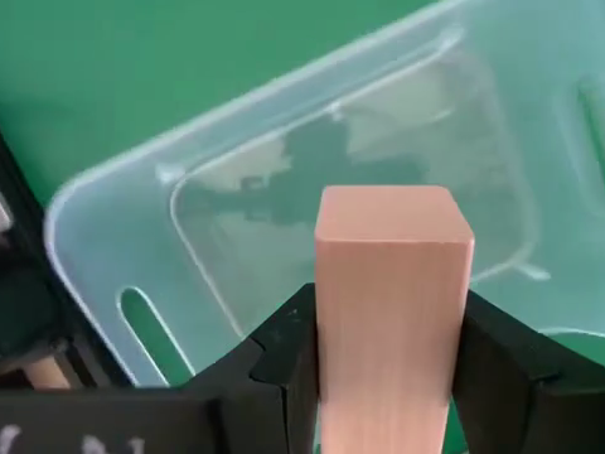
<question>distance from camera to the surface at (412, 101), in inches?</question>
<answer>Roughly 8 inches from the viewpoint.</answer>
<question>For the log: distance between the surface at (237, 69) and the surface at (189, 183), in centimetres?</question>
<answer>roughly 6 centimetres</answer>
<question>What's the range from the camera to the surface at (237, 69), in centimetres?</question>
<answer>Approximately 20 centimetres.</answer>
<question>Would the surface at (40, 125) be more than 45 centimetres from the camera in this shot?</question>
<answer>no</answer>
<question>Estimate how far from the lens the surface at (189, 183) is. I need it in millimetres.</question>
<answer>Approximately 214 millimetres.</answer>
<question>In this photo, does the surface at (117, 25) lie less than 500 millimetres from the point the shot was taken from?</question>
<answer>yes</answer>
